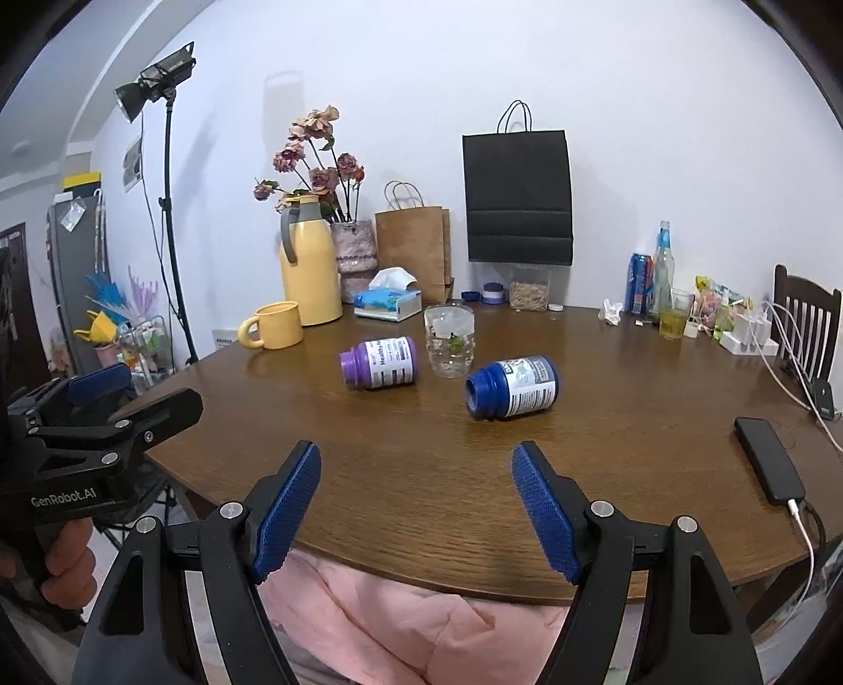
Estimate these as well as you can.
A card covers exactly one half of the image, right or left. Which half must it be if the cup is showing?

right

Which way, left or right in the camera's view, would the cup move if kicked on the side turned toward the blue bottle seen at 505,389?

left

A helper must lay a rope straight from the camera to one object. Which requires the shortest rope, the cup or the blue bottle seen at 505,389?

the blue bottle

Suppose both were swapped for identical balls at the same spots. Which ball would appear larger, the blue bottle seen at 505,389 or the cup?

the blue bottle

